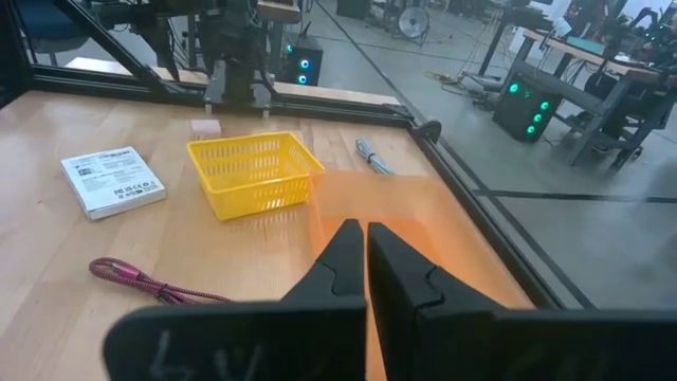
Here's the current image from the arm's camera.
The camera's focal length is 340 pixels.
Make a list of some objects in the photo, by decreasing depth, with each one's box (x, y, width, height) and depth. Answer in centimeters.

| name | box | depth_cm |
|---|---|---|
| fan | [398, 6, 31, 33] | 503.7 |
| black computer tower | [493, 75, 70, 68] | 333.3 |
| black computer tower | [280, 33, 43, 53] | 282.9 |
| gray cable bundle | [355, 139, 40, 36] | 62.3 |
| pink block | [191, 120, 30, 20] | 56.6 |
| yellow plastic basket | [187, 132, 137, 88] | 50.5 |
| orange plastic tray | [309, 171, 222, 137] | 48.9 |
| white box | [61, 147, 105, 73] | 41.4 |
| dark red cord | [89, 257, 144, 48] | 32.4 |

